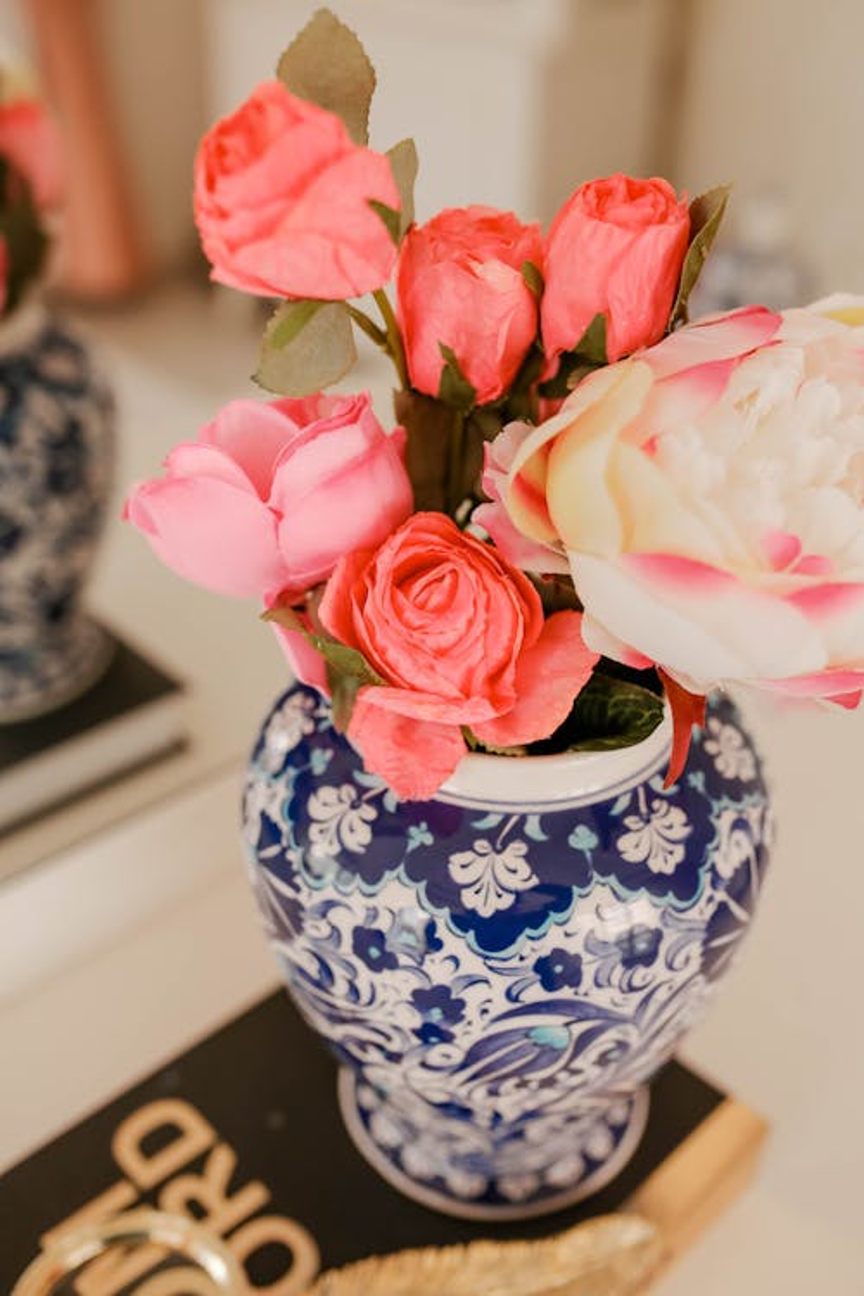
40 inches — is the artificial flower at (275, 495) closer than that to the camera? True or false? True
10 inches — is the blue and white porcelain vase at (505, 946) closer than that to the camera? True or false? False
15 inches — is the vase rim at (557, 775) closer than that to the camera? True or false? False
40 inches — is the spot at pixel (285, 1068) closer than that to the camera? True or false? True
